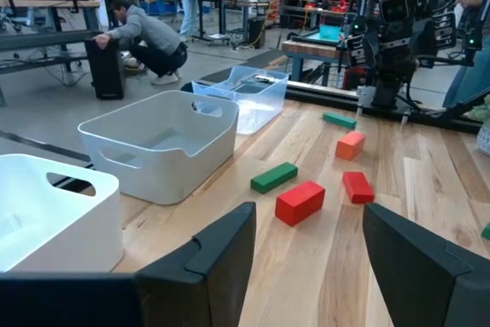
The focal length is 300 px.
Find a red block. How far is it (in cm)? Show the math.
Pixel: (300, 201)
Edge pixels: (277, 216), (322, 187)
Size in pixels = √((322 − 277)² + (216 − 187)²) = 54 px
Real size ≈ 6.8 cm
Depth = focal length × real size / size in pixels = 300 × 6.8 / 54 = 37.8 cm
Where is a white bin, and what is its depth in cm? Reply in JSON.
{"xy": [171, 155], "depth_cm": 32.4}
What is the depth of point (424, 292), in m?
0.070
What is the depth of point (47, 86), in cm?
339.9
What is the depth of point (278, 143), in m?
0.541
